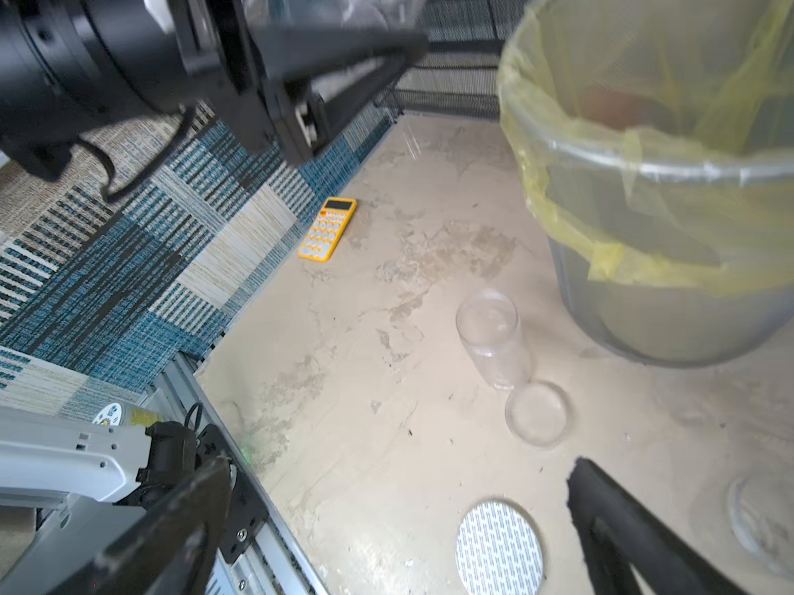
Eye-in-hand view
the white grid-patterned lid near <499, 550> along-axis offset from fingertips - 13.6 centimetres
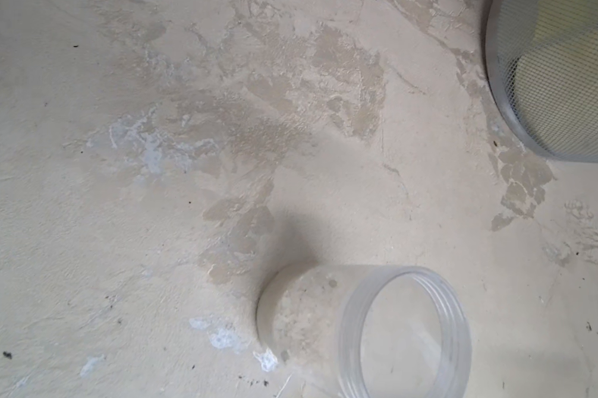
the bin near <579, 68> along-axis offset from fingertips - 26.4 centimetres
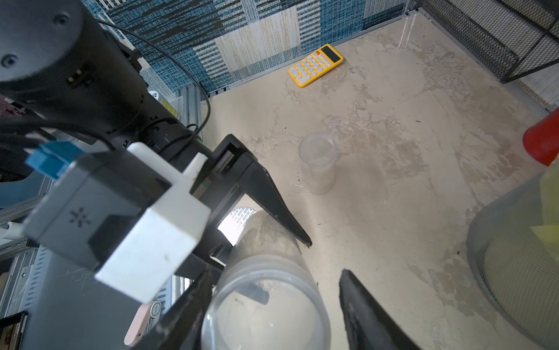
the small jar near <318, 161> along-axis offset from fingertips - 23.1 centimetres
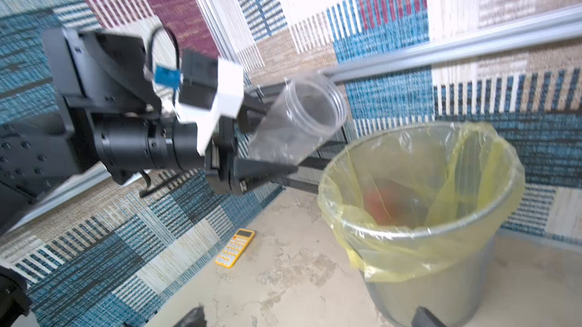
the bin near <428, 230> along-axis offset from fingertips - 14.0 centimetres
